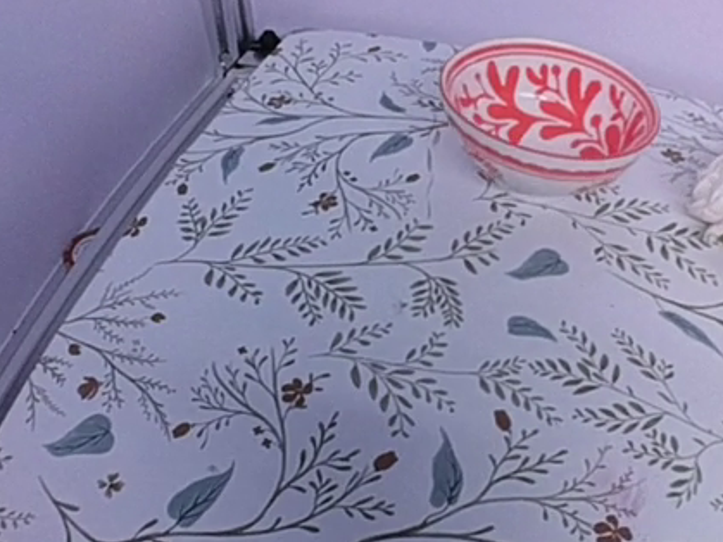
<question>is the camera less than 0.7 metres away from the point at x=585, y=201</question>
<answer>yep</answer>
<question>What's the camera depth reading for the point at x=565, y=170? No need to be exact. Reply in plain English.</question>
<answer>I'd estimate 0.24 metres.</answer>
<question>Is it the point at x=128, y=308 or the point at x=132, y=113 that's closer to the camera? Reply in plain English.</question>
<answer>The point at x=128, y=308 is closer.</answer>
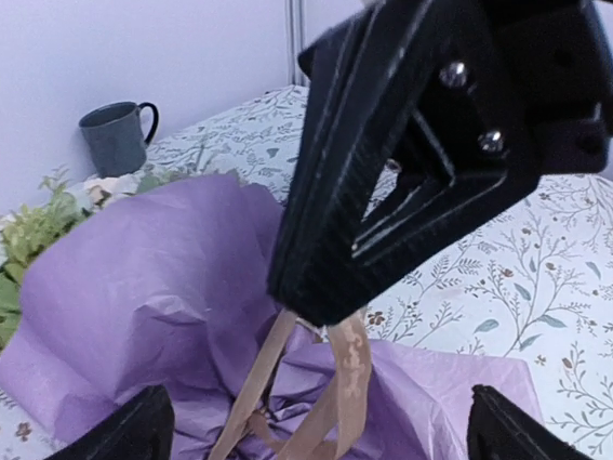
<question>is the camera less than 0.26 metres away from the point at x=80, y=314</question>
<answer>yep</answer>
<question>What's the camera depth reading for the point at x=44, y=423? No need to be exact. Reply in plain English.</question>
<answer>I'd estimate 0.18 metres.</answer>
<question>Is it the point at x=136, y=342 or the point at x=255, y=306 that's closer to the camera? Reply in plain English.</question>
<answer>The point at x=136, y=342 is closer.</answer>
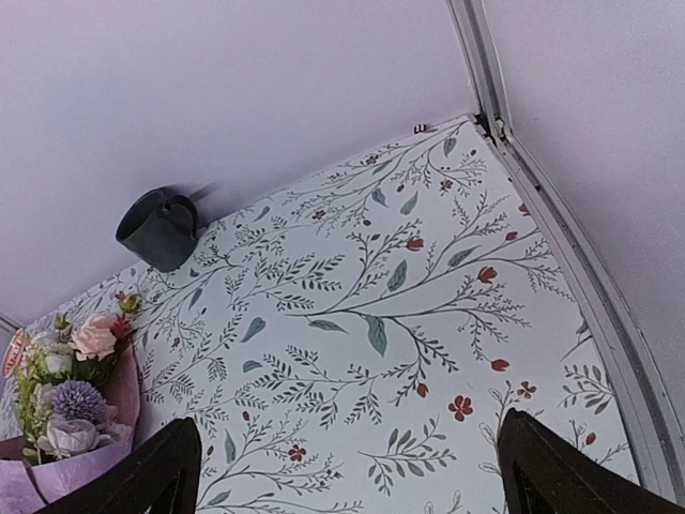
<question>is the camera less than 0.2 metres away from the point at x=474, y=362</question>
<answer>nope</answer>
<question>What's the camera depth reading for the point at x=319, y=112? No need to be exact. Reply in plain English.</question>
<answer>I'd estimate 0.41 metres.</answer>
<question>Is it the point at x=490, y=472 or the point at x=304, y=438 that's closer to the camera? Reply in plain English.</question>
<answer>The point at x=490, y=472 is closer.</answer>
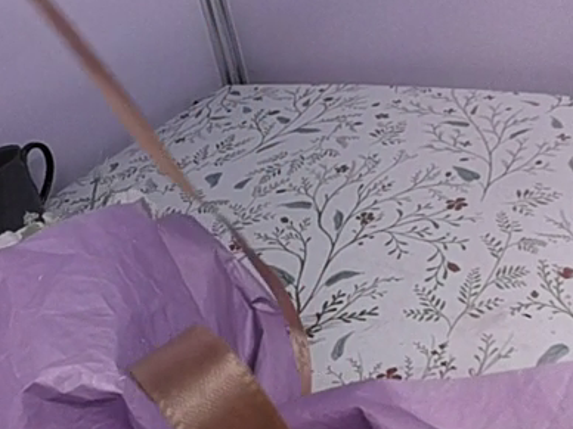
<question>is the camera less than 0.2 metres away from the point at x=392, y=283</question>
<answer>nope</answer>
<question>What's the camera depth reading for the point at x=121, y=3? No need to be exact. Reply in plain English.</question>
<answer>I'd estimate 0.63 metres.</answer>
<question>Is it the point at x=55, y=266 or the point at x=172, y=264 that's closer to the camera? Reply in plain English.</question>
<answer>The point at x=55, y=266 is closer.</answer>
